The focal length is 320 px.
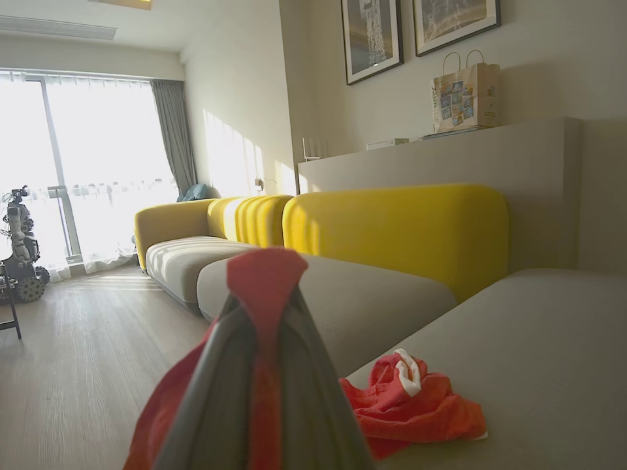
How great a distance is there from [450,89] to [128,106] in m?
3.557

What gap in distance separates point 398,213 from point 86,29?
3639mm

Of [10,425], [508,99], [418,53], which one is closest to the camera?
[10,425]

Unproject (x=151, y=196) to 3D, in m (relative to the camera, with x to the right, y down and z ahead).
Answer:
(-1.991, -0.478, 3.699)

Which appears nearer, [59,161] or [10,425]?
[10,425]

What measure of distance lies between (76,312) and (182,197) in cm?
200.9

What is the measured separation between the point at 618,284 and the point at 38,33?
442.5 cm

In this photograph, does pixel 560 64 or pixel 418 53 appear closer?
pixel 560 64

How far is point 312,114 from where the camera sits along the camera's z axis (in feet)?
8.186

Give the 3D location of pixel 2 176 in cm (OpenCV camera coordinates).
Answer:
(-312.8, -58.7, 276.2)

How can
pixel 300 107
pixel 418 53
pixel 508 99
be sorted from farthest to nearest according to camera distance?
pixel 300 107 → pixel 418 53 → pixel 508 99

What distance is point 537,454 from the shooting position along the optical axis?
1.447 ft

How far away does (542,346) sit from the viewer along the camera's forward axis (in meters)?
0.683

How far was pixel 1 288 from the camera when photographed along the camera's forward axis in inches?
95.37

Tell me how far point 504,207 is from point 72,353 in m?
2.128

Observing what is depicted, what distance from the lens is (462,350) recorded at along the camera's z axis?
693mm

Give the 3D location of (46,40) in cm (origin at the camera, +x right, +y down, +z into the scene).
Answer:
(-274.8, -202.1, 283.5)

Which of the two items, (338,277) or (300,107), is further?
(300,107)

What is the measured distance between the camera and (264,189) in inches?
108.91

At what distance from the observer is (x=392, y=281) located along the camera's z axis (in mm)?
1172

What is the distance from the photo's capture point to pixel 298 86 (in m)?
2.410

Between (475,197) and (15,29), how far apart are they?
4.072m

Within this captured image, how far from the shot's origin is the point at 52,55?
2.879 metres
